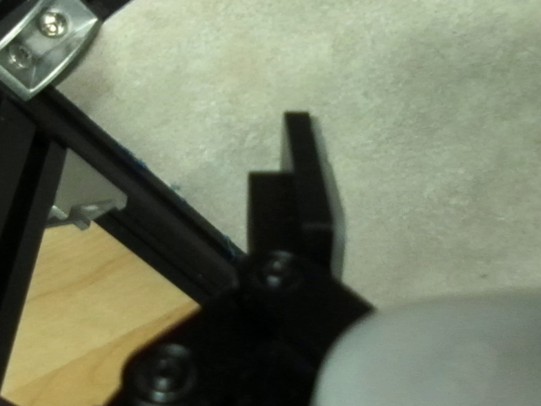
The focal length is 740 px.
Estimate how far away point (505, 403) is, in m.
0.069
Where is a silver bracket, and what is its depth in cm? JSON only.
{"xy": [41, 38], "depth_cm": 22.6}
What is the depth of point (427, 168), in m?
0.271
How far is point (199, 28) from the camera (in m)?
0.233
